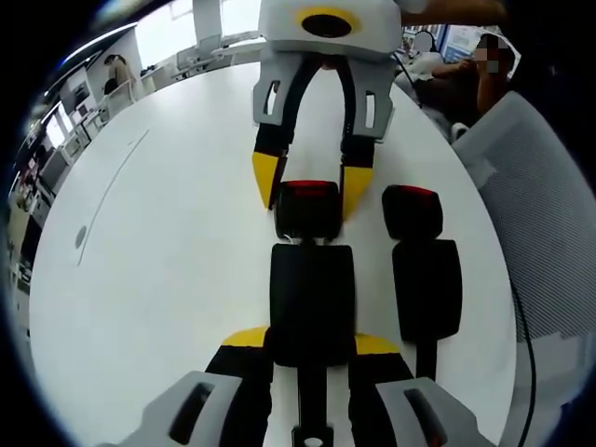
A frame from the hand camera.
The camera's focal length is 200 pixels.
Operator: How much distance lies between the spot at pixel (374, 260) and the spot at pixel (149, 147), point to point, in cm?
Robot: It's about 36.7 cm.
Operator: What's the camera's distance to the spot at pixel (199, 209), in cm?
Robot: I'd estimate 16.8 cm.
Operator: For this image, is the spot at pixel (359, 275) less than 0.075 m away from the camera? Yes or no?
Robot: no
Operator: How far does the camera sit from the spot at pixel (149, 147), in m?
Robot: The depth is 0.224 m.
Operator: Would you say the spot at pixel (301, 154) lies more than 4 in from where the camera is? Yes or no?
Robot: yes
